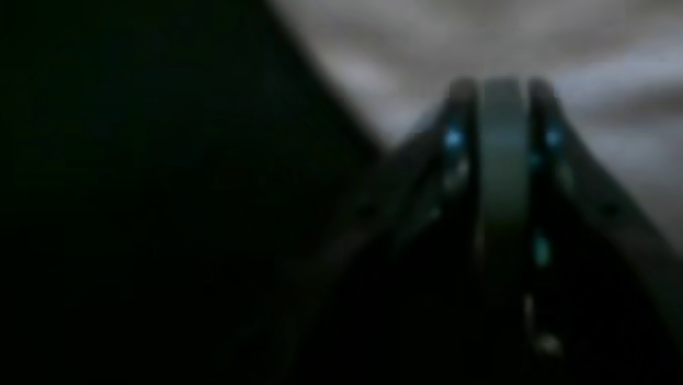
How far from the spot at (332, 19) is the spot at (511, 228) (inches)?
2.4 in

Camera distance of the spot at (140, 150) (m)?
0.125 m

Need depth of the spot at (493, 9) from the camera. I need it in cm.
13.0 cm

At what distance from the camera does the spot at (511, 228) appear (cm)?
9.8 cm

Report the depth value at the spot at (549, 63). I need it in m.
0.133 m

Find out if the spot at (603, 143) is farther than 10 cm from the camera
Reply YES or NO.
YES

